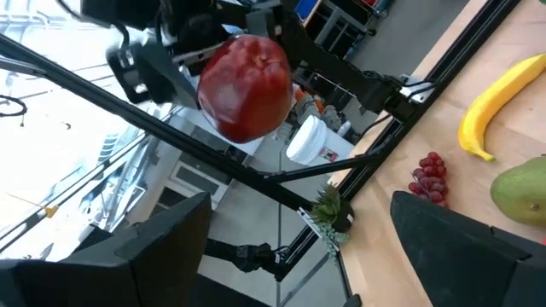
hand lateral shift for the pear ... Right by 272 millimetres.
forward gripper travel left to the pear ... 188 millimetres.
